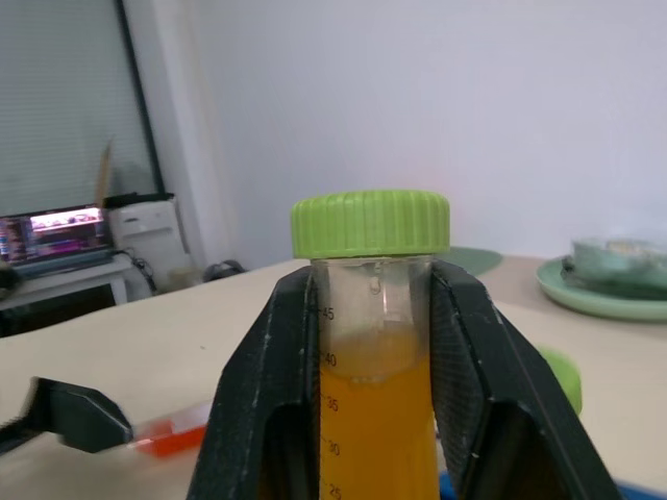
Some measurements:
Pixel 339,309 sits 85 mm from the camera.
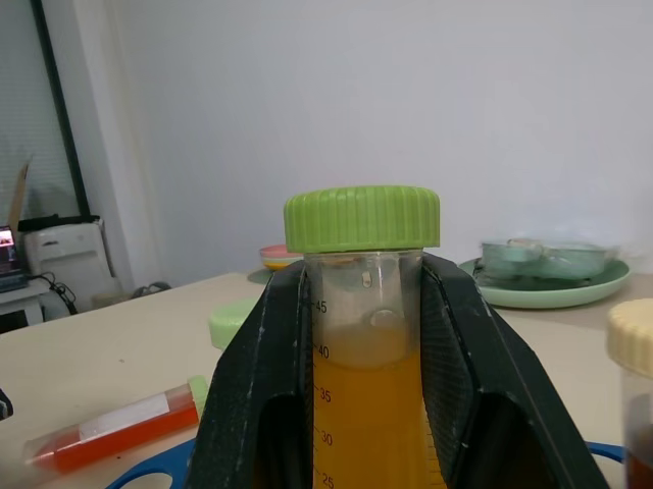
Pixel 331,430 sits 90 mm from the camera.
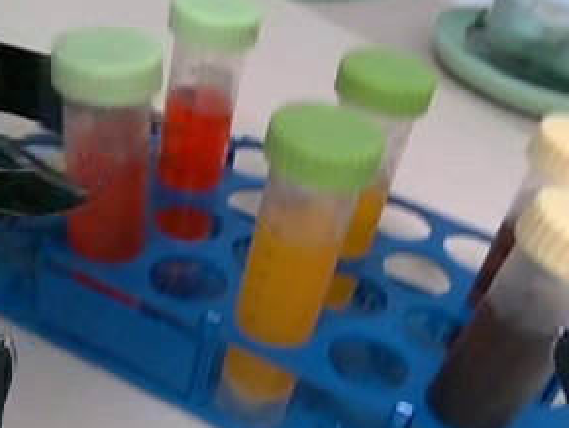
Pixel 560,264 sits 210 mm from the camera.
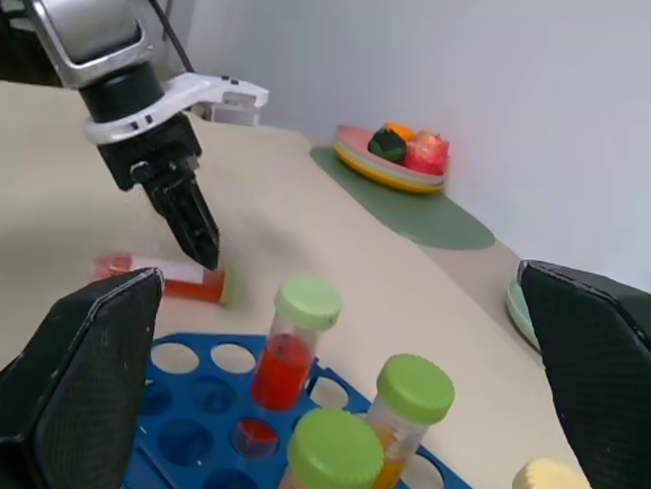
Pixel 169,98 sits 316 mm from the camera.
